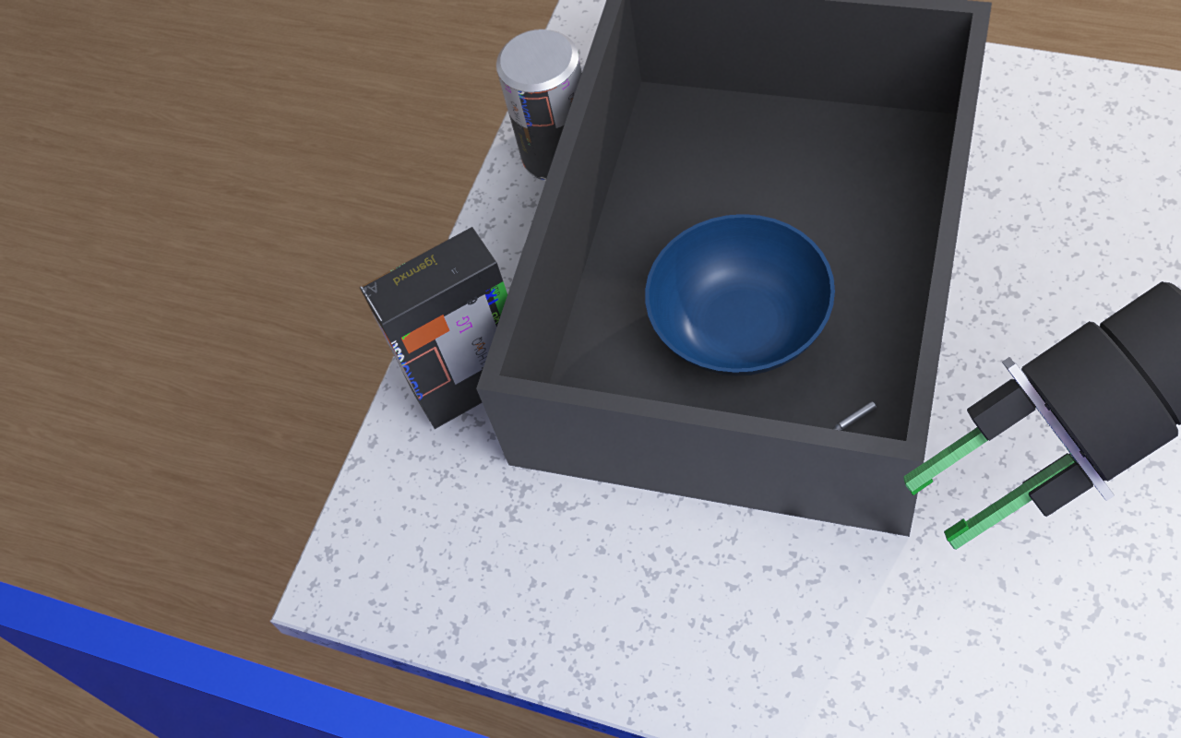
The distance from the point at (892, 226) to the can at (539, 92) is 30 centimeters.
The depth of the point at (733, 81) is 115 centimeters.
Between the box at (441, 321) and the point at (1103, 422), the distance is 44 centimeters.
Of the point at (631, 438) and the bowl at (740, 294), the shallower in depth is the point at (631, 438).
